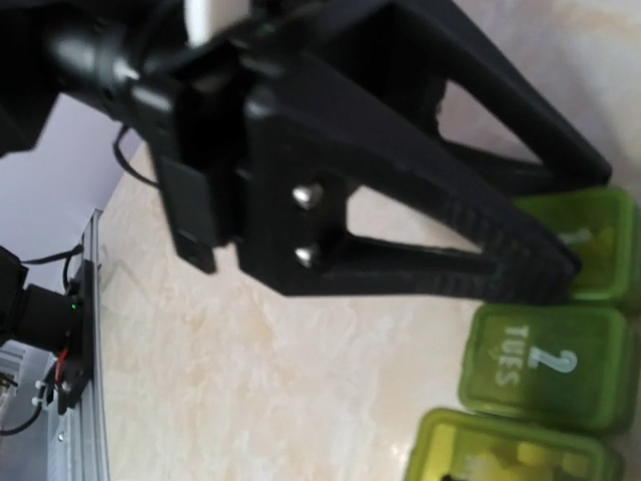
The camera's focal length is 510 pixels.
Operator: Relative to the camera, is the surface at x=70, y=72 nearer than the surface at x=191, y=342? (Y/N)
Robot: Y
Operator: Could you tell me how far apart the surface at x=362, y=139 and the surface at x=422, y=63 really are? I need it in meters. Tell me briefly.
Robot: 0.063 metres or so.
Operator: Looking at this photo, what's the depth of the surface at x=634, y=288? I need it in meters. Tell me briefly.
Robot: I'd estimate 0.101 metres.
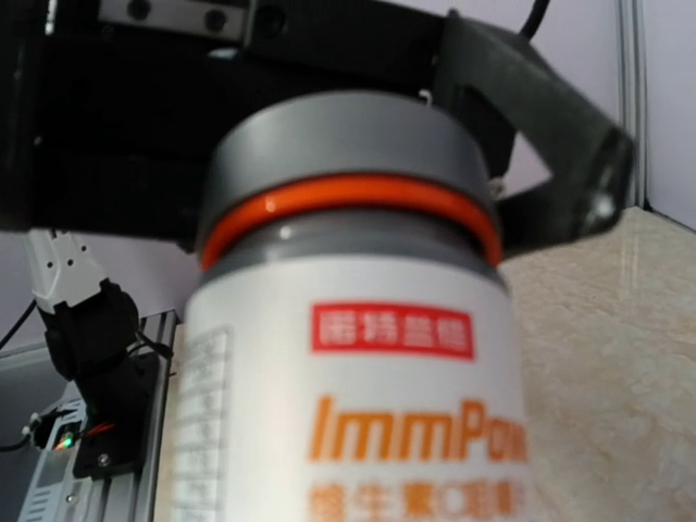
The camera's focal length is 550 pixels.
Operator: Relative to the camera, is the surface at x=676, y=336 nearer than the surface at x=277, y=305? (Y/N)
Robot: N
Operator: Could you tell me how far apart the surface at x=676, y=336 and the surface at x=51, y=392 really are? I need it in meters. Tell me briefly.
Robot: 0.704 metres or so.
Operator: Looking at this photo, what's the depth of the surface at x=405, y=396? I need it in meters. Tell me briefly.
Robot: I'd estimate 0.057 metres.
